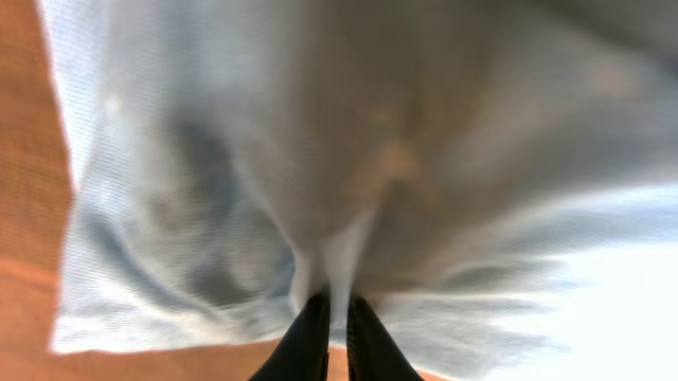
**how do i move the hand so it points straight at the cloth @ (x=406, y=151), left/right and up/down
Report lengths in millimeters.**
right by 15 millimetres, up by 47 millimetres

